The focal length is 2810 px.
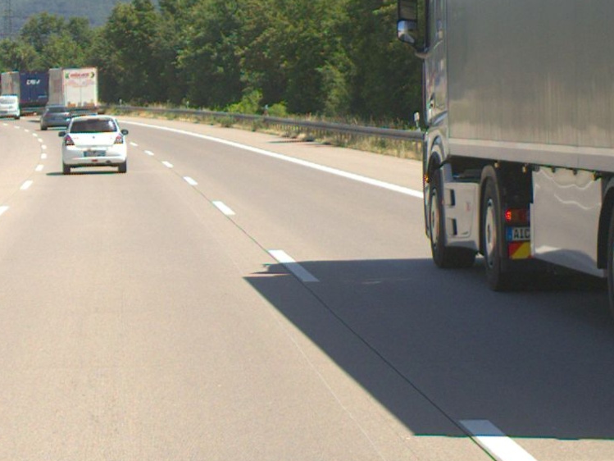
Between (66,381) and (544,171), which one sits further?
(544,171)

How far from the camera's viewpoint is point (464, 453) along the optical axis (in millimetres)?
12441

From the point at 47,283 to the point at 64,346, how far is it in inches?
282

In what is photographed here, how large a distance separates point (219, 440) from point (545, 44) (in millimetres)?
9750

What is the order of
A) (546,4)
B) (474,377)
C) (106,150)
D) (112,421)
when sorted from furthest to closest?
(106,150) > (546,4) > (474,377) > (112,421)

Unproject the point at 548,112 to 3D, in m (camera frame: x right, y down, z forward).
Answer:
(1.85, -0.90, 21.72)

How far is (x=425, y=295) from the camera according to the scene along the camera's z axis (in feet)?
74.0

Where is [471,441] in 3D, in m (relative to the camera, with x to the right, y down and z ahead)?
(0.74, 0.95, 12.76)

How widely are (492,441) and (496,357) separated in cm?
438

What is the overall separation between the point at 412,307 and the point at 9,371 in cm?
552

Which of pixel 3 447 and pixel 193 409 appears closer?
pixel 3 447

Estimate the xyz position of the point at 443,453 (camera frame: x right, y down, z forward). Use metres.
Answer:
(0.60, 0.97, 12.42)

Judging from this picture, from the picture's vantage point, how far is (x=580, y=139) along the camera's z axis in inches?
798

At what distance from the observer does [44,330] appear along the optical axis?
19568 millimetres

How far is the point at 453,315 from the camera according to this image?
2023 centimetres

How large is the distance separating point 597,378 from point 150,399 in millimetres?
2614

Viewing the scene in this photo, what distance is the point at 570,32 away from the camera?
20.7 m

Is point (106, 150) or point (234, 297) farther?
point (106, 150)

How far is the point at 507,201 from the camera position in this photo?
24405 mm

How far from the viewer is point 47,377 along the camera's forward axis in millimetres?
15980

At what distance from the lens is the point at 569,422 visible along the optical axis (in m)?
13.5

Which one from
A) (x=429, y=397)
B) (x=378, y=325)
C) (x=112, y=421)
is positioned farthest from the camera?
(x=378, y=325)

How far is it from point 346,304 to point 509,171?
3959mm
